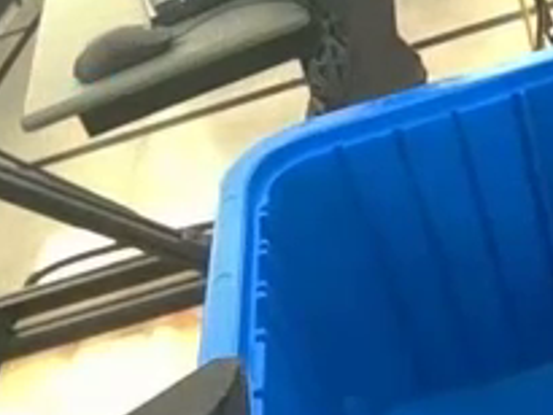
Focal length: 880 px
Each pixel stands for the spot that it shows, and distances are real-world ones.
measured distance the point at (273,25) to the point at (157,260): 0.364 m
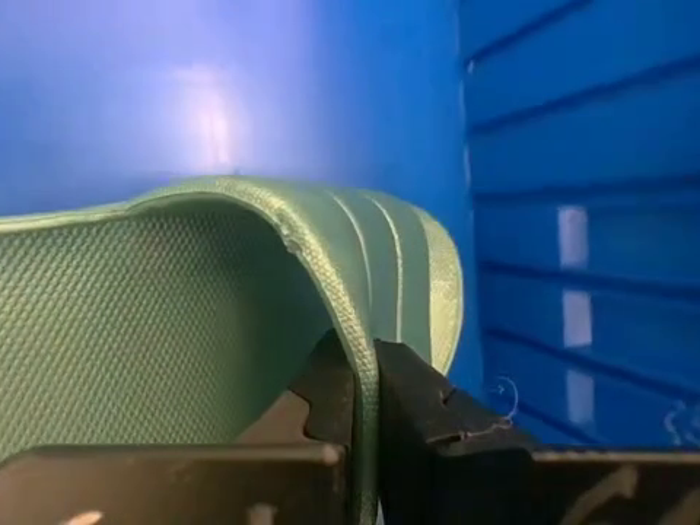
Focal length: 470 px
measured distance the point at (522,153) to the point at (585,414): 0.104 m
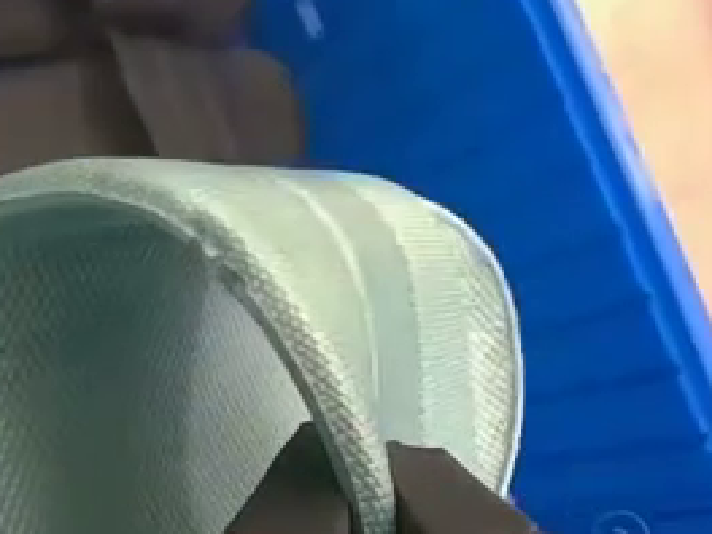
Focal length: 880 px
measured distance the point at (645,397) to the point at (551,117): 0.131 m
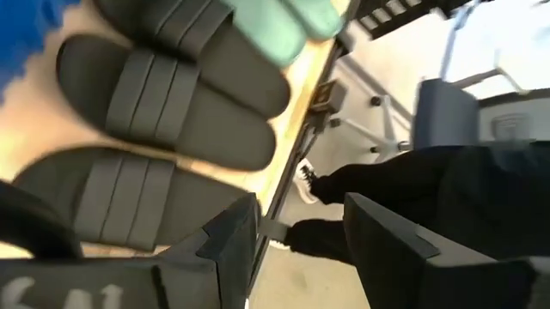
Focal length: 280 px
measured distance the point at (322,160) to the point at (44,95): 1.382 m
